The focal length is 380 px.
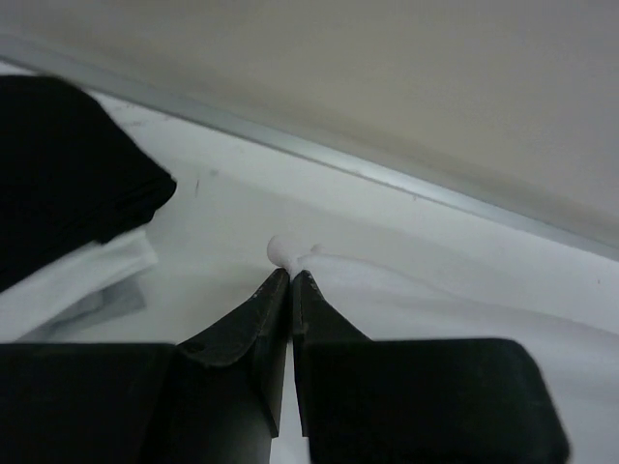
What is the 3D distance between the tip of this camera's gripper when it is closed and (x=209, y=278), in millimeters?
191

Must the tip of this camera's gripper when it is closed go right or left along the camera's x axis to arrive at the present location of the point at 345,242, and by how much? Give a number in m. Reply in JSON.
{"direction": "right", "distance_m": 0.047}

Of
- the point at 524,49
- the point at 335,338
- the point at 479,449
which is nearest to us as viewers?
the point at 479,449

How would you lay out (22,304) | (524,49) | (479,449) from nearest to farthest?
(479,449)
(22,304)
(524,49)

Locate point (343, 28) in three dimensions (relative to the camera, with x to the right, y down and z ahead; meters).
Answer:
(0.032, -0.160, 0.287)

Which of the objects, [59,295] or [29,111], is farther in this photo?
[29,111]

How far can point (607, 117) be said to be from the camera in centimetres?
30.9

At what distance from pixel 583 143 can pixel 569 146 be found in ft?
0.04

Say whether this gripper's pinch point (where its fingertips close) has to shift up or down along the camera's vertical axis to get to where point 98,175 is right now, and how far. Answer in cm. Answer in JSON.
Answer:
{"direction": "up", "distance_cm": 6.2}

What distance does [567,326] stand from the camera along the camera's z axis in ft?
1.33

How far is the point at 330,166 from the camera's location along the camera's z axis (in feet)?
1.29

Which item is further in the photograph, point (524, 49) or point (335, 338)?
point (524, 49)

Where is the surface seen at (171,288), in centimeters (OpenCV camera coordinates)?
(-10.9, 4.3, 31.3)

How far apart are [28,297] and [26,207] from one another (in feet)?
0.20

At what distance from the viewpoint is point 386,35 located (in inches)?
11.20

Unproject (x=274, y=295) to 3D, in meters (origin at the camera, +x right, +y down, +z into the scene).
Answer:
(-0.008, 0.017, 0.113)

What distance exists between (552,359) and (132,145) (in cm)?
44.7

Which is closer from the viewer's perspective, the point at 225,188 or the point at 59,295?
the point at 59,295

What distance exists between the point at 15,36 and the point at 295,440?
45.0 centimetres

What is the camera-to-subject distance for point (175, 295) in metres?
0.31

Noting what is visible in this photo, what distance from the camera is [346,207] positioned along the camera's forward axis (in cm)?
38.3

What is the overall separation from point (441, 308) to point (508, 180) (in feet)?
0.56

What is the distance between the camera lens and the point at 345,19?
0.28m

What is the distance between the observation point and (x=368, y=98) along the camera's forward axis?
1.138 feet

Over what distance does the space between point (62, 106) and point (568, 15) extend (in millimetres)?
362

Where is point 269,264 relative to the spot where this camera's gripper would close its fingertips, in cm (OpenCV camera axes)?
(-2.5, 0.8, 19.3)

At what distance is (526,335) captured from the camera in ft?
1.26
